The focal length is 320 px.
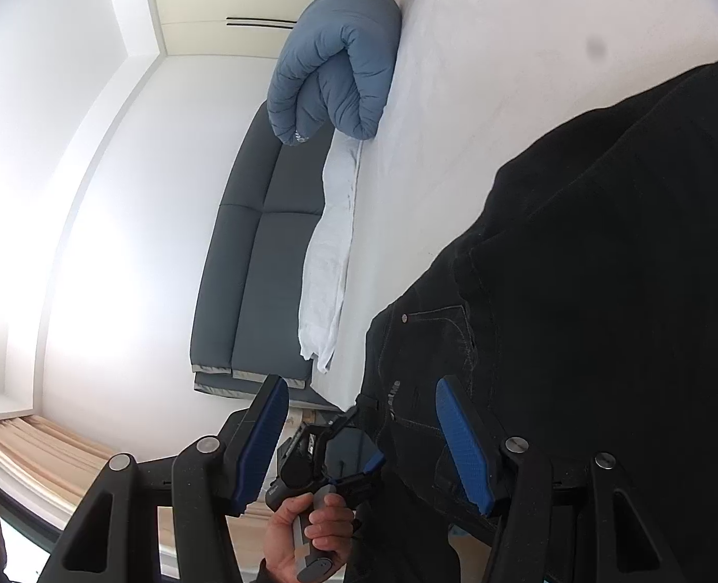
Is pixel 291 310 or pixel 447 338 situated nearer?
pixel 447 338

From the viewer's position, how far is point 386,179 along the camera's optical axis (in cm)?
68.0

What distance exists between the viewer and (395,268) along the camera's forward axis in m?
0.497

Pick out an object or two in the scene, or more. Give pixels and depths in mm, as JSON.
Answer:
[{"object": "grey padded panel", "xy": [256, 257], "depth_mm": 1541}, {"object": "white cloth", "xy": [329, 257], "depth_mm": 1187}, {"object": "jeans", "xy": [630, 277], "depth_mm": 103}]

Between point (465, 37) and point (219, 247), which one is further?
point (219, 247)

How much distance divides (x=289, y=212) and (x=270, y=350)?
0.710m

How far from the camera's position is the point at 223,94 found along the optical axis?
1.904m

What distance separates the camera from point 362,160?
3.705ft

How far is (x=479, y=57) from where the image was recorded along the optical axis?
0.280 metres

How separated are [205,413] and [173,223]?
111.4 centimetres

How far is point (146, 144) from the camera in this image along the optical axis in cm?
172.8

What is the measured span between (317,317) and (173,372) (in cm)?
101.9

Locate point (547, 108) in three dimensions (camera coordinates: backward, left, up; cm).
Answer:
(-17.2, -13.3, 13.2)

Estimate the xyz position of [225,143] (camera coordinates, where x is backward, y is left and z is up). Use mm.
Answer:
(-1825, 878, 980)

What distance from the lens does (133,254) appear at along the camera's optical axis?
158.7 centimetres

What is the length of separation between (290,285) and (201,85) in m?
1.854

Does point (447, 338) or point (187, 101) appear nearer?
point (447, 338)

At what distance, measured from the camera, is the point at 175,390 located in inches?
58.84
